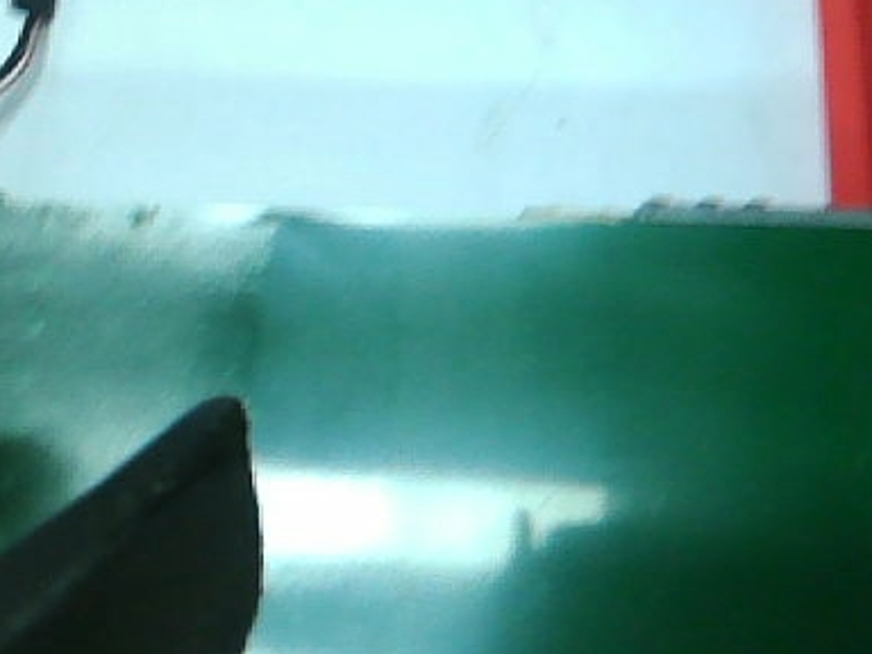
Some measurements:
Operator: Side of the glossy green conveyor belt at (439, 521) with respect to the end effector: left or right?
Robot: left
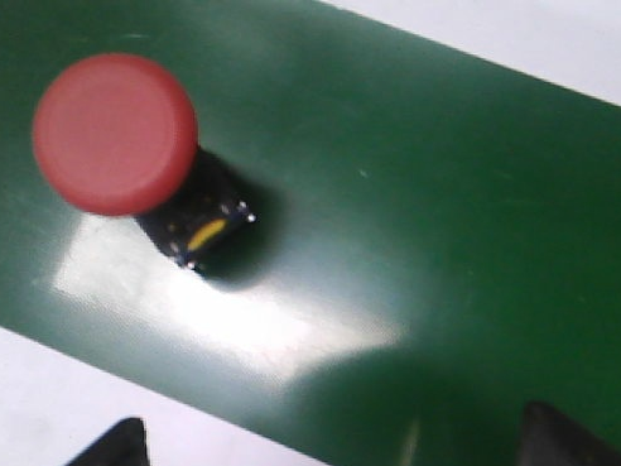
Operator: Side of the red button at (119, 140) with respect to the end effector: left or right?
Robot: left
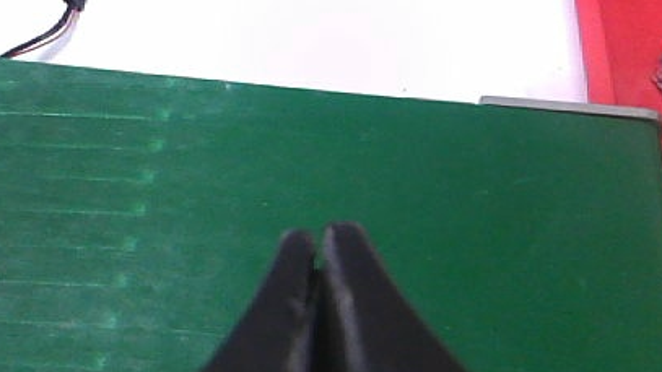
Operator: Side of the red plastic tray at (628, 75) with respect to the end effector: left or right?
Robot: right
